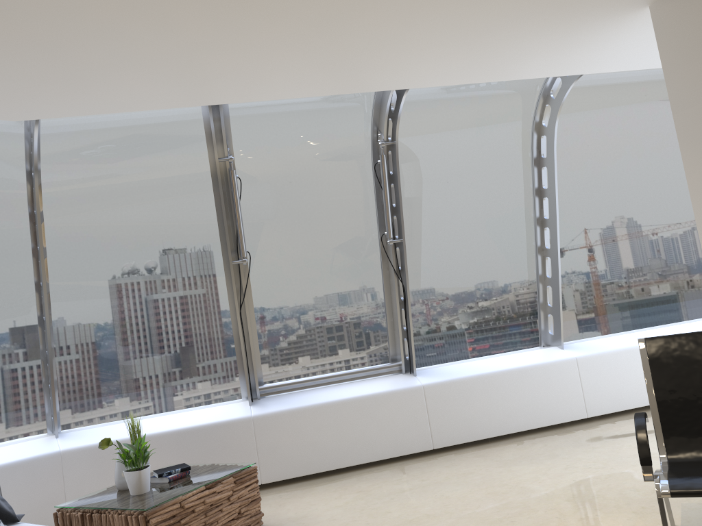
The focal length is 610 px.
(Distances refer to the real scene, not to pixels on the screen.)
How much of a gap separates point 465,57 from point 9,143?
11.5 ft

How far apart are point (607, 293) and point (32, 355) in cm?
556

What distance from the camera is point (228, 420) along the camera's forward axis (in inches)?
204

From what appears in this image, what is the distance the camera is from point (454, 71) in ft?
14.0

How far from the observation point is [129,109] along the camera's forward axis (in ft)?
13.3

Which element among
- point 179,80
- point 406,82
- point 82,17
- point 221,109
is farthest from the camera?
point 221,109

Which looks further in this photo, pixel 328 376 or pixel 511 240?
pixel 511 240

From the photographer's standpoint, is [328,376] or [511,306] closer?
[328,376]

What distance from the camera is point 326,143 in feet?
17.9

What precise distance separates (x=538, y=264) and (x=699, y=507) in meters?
3.11

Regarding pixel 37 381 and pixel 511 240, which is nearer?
pixel 37 381

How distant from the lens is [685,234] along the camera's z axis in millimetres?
6468

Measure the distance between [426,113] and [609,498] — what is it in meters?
3.46

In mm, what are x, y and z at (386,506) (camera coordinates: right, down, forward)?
(247, 1675, 4178)

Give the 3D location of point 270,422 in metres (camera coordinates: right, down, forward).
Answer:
(-0.69, 1.37, 5.22)

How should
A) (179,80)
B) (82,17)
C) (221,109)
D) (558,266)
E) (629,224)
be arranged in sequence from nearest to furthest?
(82,17)
(179,80)
(221,109)
(558,266)
(629,224)

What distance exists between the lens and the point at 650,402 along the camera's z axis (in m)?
3.05

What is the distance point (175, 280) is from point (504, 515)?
3.33 m

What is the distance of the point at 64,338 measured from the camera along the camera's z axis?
5.28m

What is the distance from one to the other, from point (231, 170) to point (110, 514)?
2751 millimetres

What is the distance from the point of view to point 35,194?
15.8 feet

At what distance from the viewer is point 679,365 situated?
10.1ft

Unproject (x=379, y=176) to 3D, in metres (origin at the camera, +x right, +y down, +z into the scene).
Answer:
(0.26, -0.80, 5.62)
